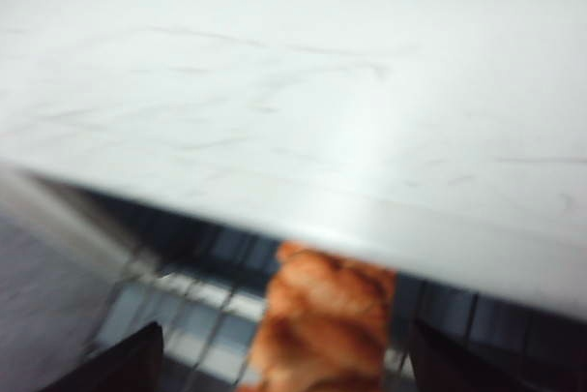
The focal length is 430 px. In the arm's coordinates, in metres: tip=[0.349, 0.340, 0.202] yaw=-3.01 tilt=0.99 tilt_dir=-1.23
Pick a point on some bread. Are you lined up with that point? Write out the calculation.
Bread: at (320, 352)
Where the gripper would land if lowered vertically: (322, 377)
Error right in the image ≈ -0.001 m
Error up in the image ≈ 0.008 m
Image right, in the arm's axes = (cos(yaw), sin(yaw)) = (cos(-3.01), sin(-3.01)) = (-0.991, -0.131)
Image up, in the arm's axes = (-sin(yaw), cos(yaw)) = (0.131, -0.991)
Move = error right * image right + error up * image up = -0.001 * (-0.991, -0.131) + 0.008 * (0.131, -0.991) = (0.002, -0.008) m
New position = tip + move = (0.349, 0.340) + (0.002, -0.008) = (0.351, 0.332) m
Length of the move = sqrt(0.002^2 + (-0.008)^2) = 0.008 m
Lined up (within 0.02 m)? 0.008 < 0.02, so yes
